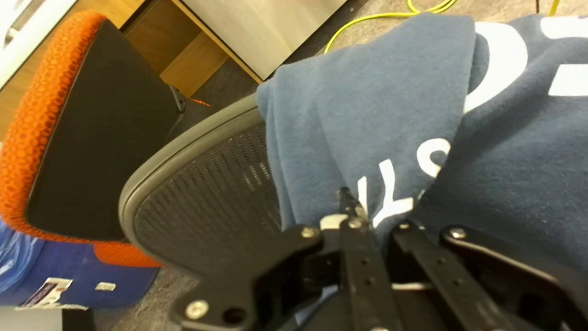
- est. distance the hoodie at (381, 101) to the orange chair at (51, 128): 619 mm
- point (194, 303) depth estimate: 87 mm
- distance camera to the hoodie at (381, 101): 153 mm
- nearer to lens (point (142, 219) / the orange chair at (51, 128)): point (142, 219)
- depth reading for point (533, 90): 129 mm
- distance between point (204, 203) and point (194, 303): 242 mm
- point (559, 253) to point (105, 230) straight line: 787 mm
